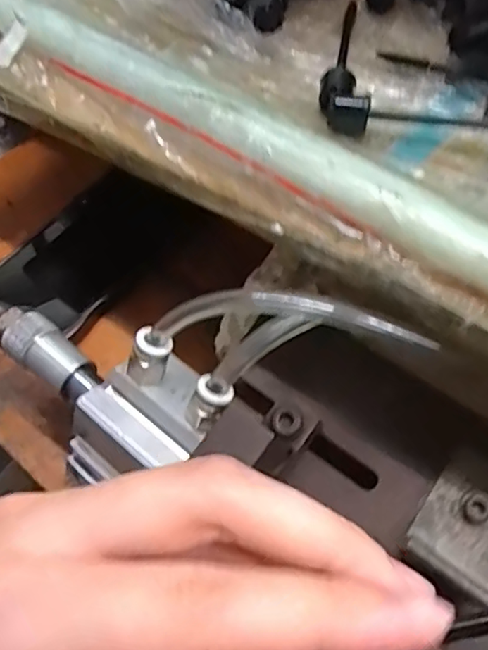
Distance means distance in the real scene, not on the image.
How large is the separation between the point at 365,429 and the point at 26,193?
296 millimetres

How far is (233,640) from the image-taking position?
10.4cm

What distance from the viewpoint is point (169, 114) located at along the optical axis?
231mm

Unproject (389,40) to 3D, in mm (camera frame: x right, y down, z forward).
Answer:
(69, -136, 265)

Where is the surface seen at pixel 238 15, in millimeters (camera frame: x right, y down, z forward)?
(-3, -148, 265)

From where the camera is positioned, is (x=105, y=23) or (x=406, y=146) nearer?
(x=406, y=146)

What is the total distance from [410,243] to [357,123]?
7.0 cm

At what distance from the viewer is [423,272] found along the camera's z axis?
0.186m

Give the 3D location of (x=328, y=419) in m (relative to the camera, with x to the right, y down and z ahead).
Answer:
(0.038, 0.042, 0.255)

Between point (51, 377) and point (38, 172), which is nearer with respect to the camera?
point (51, 377)

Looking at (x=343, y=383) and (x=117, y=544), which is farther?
(x=343, y=383)

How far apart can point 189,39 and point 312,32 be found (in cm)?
6.1

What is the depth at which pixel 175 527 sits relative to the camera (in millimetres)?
119

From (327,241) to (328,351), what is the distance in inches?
2.68

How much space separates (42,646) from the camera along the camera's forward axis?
102mm

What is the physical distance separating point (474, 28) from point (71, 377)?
235mm

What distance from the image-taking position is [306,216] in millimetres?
205

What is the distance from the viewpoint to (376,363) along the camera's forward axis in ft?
0.834

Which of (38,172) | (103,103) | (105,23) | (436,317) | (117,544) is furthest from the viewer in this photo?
(38,172)

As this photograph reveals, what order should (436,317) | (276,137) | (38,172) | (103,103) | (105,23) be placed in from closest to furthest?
1. (436,317)
2. (276,137)
3. (103,103)
4. (105,23)
5. (38,172)

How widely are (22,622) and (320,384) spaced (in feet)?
0.565

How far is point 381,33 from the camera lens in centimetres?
26.9

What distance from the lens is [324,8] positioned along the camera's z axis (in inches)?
11.15
